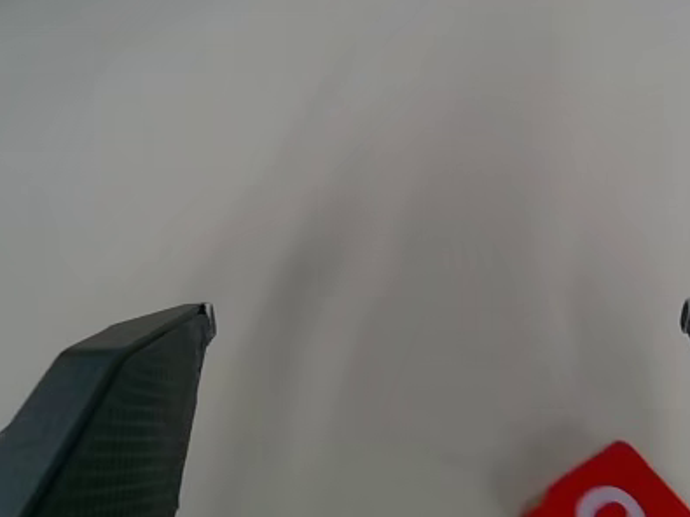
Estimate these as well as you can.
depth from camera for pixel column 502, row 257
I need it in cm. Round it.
21 centimeters.

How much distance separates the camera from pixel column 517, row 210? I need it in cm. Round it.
22 centimeters.

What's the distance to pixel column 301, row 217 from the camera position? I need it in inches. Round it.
9 inches.

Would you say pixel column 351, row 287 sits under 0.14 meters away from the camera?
No.

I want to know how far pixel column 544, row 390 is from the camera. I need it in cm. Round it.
17 centimeters.

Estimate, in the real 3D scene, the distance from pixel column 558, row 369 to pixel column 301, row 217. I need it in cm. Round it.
9 centimeters.

